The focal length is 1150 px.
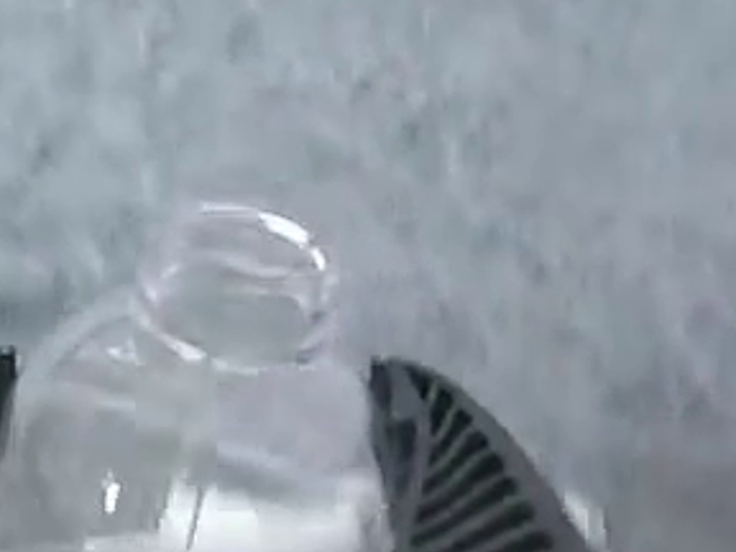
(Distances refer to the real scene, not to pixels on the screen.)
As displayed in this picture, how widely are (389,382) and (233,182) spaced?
15.4cm

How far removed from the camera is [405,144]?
29.8 cm

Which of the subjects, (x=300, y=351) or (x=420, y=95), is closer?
(x=300, y=351)

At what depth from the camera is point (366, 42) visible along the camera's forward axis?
310 millimetres

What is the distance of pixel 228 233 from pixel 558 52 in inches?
4.87

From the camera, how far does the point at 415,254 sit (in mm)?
283

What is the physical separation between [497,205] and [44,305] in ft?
0.39

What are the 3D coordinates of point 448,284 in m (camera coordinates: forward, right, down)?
(0.282, 0.019, 0.002)

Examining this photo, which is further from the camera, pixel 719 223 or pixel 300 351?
pixel 719 223

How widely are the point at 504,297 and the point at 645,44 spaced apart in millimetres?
108

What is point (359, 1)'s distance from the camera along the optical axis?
12.42 inches

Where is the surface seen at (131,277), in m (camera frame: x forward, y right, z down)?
(0.254, -0.053, 0.000)

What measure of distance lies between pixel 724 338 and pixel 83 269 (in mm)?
160

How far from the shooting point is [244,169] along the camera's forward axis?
0.910 feet

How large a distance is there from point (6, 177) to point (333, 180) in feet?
0.26

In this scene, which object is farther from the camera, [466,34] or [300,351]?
[466,34]

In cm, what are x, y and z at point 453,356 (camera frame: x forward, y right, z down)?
(27.3, 2.0, 1.8)

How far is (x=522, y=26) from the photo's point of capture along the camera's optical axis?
33.3 centimetres

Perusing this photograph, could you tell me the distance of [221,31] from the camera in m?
0.29

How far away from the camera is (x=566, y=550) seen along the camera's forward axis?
10.2 centimetres

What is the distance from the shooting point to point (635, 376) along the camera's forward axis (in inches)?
11.35
